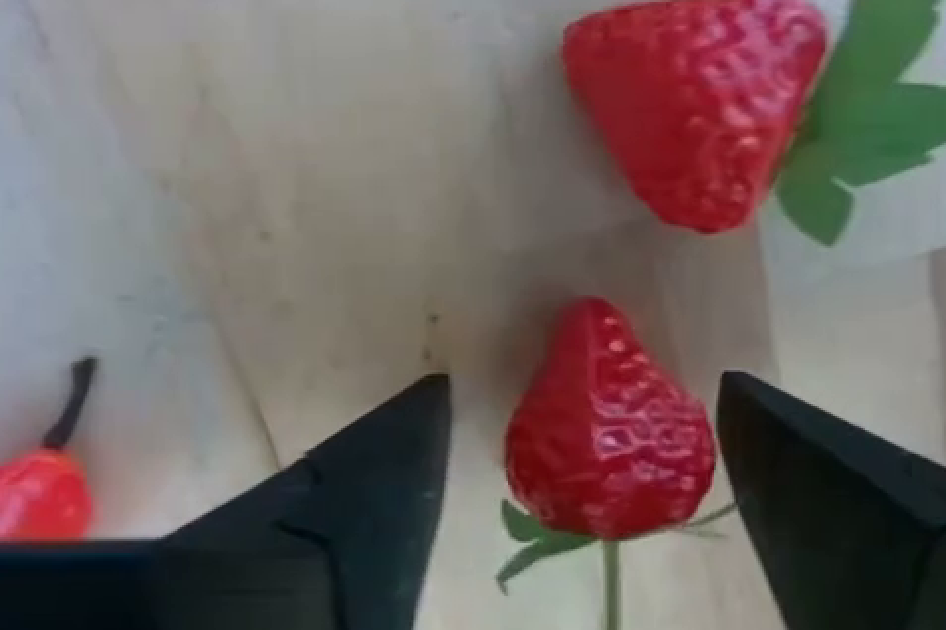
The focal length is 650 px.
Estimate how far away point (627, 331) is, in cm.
9.7
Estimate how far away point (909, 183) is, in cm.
10.5
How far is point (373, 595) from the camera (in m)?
0.071
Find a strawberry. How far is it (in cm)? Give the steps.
Location: (691, 66)
Opposite edges: (599, 132), (806, 94)
Size in pixels = √((806 - 599)² + (132 - 94)²) = 210 px
True size ≈ 2.6 cm
Depth = focal length · true size / size in pixels = 650 · 2.6 / 210 = 8.0 cm
